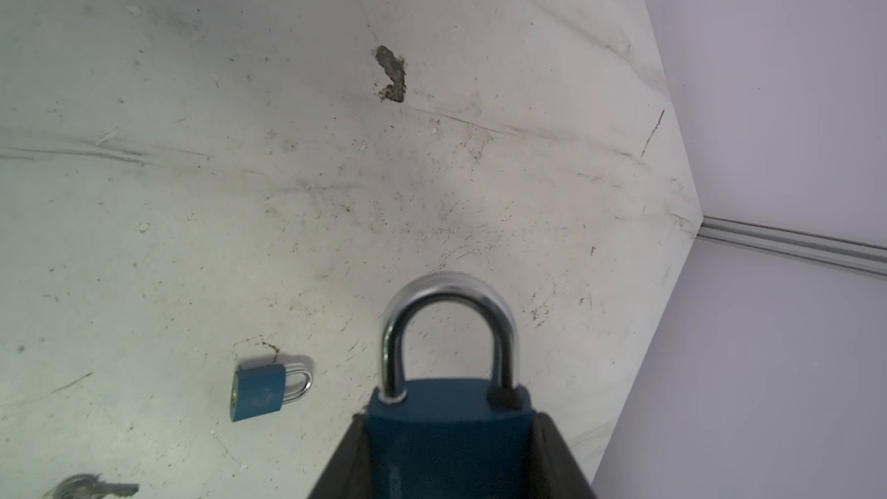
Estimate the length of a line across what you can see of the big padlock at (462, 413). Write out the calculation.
Actual size ≈ 3.7 cm
Edge pixels: (368, 407), (534, 419)
Size in pixels = √((534 − 368)² + (419 − 407)²) = 166 px
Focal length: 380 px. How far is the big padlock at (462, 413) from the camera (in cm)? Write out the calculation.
Depth = focal length × actual size / size in pixels = 380 × 3.7 / 166 = 8.5 cm
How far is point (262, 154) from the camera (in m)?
0.196
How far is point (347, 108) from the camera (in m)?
0.220
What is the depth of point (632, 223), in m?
0.486
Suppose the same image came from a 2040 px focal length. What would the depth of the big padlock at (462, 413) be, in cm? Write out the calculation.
Depth = focal length × actual size / size in pixels = 2040 × 3.7 / 166 = 45.5 cm
